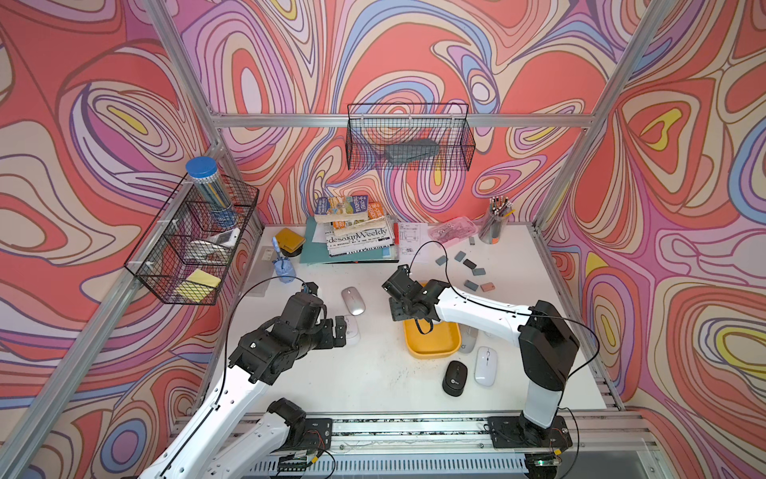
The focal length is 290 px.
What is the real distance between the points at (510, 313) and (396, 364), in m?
0.462
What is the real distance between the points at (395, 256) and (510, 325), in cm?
64.5
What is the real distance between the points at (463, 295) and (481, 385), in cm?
39.0
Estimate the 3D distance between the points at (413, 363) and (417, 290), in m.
0.299
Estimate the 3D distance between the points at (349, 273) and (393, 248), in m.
0.196
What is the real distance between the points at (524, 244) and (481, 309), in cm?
73.4
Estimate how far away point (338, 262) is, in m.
1.093
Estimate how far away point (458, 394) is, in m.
0.802
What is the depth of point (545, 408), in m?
0.582
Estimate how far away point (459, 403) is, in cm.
80.5
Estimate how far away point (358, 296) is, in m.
0.995
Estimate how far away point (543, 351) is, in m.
0.456
